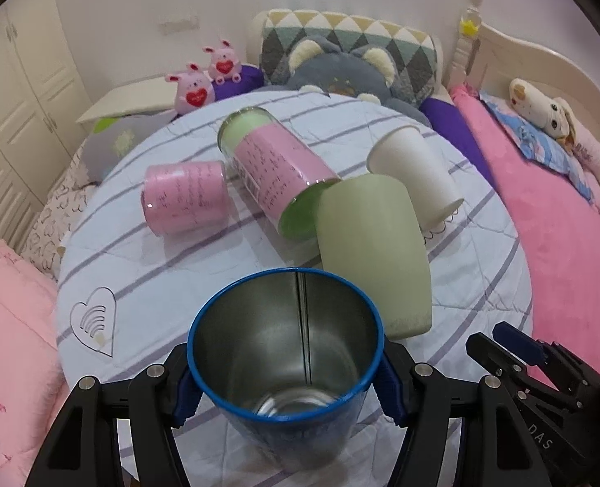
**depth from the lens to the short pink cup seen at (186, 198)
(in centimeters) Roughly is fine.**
18 centimeters

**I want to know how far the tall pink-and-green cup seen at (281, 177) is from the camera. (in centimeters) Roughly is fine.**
18 centimeters

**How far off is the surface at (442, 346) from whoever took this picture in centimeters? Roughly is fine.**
17 centimeters

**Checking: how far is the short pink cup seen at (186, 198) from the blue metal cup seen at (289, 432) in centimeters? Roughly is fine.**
18 centimeters

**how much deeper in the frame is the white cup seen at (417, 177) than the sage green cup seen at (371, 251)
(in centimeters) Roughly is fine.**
6 centimeters

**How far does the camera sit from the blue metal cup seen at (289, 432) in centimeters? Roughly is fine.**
7 centimeters

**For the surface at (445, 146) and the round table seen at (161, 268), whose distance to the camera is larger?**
The surface at (445, 146)

